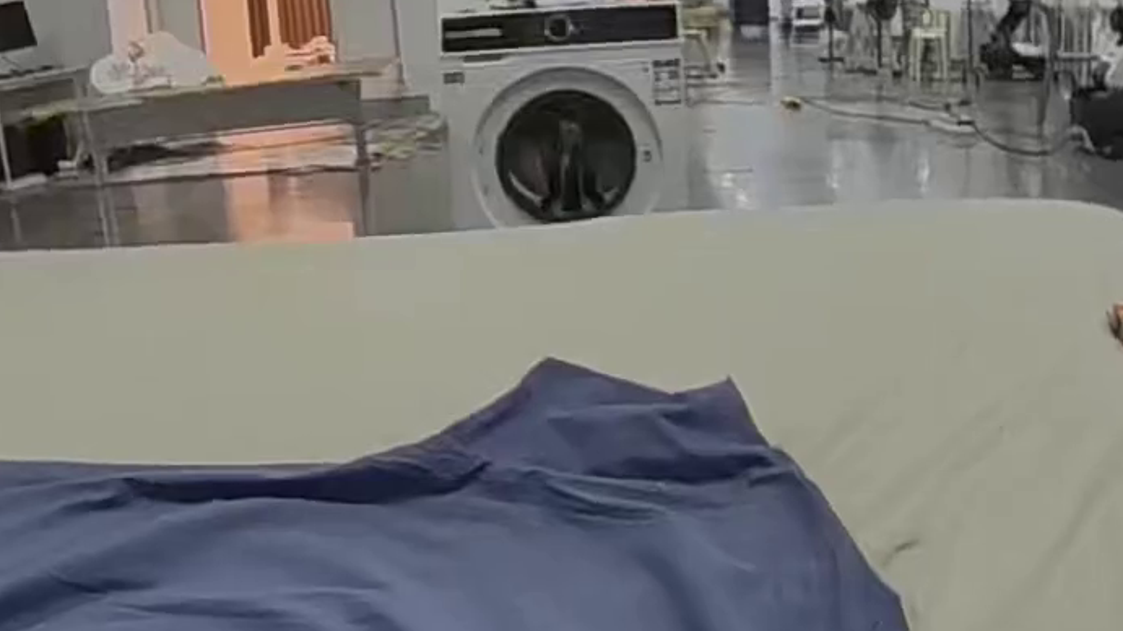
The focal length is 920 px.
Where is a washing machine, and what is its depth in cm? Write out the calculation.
Position in the image: (556, 91)
Edges: (443, 115), (682, 107)
Apparent size = sqrt((682 - 443)^2 + (115 - 107)^2) = 239 px
Real size ≈ 59.4 cm
Depth = focal length * real size / apparent size = 920 * 59.4 / 239 = 228.7 cm
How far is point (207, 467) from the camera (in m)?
0.581
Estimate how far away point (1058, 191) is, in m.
3.711
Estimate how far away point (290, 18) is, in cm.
747.9
